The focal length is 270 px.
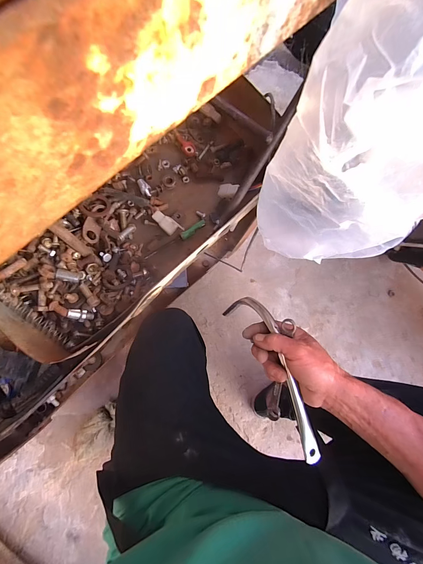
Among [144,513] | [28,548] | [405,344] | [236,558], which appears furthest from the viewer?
[405,344]

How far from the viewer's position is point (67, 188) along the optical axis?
0.202 ft

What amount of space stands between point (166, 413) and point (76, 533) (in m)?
0.540

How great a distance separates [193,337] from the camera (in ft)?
1.840

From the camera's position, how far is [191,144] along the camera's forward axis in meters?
0.341

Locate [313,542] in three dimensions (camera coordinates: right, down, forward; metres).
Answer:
(0.105, 0.269, 0.278)

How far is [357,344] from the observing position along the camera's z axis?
32.28 inches

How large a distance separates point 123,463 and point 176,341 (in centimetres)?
22.3

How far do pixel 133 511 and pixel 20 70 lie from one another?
53.0 cm

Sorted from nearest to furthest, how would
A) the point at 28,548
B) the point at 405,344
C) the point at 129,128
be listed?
the point at 129,128 → the point at 28,548 → the point at 405,344

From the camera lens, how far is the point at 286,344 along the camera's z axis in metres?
0.341

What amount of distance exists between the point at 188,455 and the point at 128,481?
113 millimetres

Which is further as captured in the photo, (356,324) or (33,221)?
(356,324)

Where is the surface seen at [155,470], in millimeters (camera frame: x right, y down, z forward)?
(-91, 307, 439)

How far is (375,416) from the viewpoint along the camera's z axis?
0.317 m

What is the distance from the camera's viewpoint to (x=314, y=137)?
10.9cm

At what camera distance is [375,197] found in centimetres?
13.5

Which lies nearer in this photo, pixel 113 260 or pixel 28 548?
pixel 113 260

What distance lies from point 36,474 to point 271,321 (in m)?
0.759

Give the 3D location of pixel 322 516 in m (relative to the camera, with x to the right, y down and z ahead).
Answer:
(0.152, 0.323, 0.371)

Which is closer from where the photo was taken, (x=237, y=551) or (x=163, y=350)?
(x=237, y=551)

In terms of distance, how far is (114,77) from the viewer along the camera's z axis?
1.89 inches

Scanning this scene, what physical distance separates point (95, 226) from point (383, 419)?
40.3 cm
